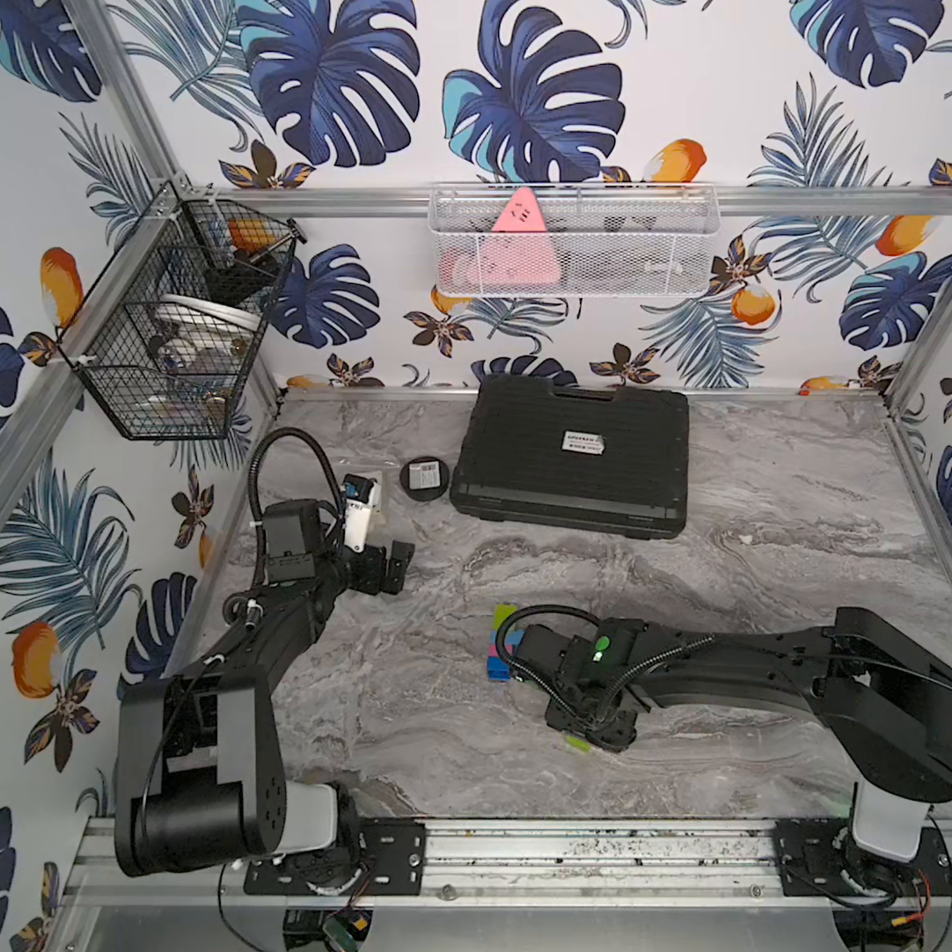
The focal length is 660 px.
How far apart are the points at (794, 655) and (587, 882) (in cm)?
44.1
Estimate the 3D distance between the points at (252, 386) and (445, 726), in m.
0.734
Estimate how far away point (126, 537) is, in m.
0.862
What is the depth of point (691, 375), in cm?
126.7
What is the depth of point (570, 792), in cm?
81.3
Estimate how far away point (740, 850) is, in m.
0.770
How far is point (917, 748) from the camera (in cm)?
45.9
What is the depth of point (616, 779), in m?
0.824
